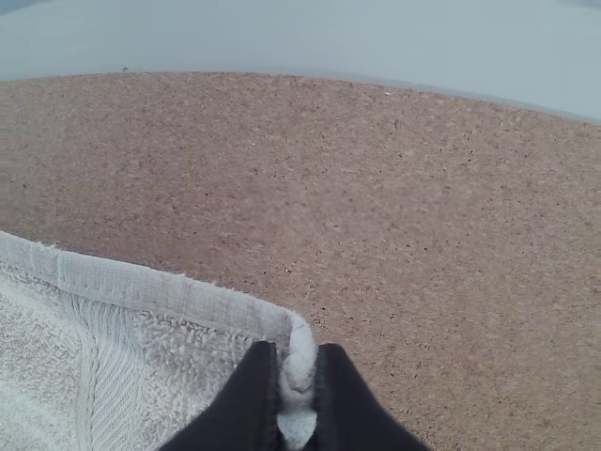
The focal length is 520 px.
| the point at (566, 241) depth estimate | 15 centimeters |
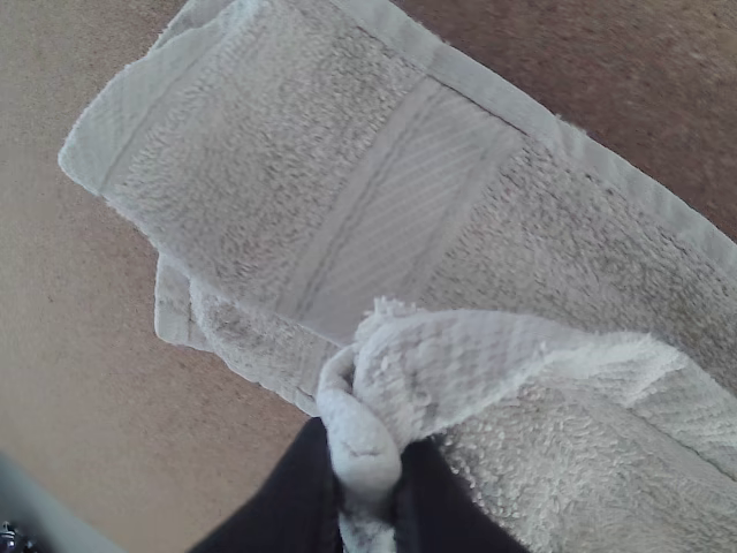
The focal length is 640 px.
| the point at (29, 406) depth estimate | 30 centimeters |
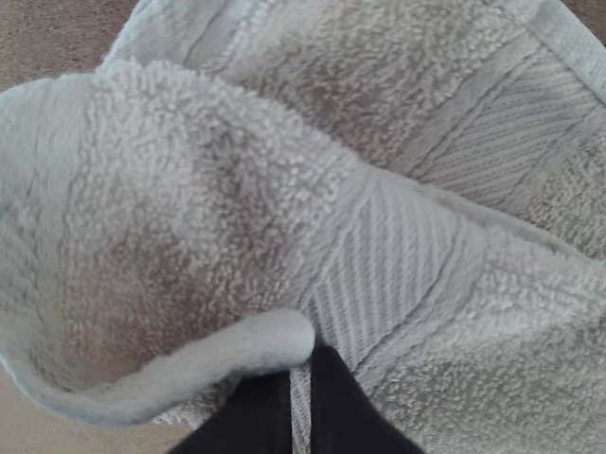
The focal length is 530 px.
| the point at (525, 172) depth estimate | 10 centimeters |
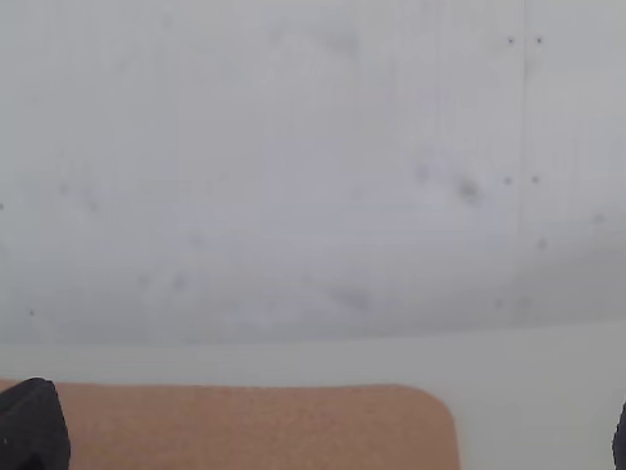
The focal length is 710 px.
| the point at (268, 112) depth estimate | 73 centimeters |
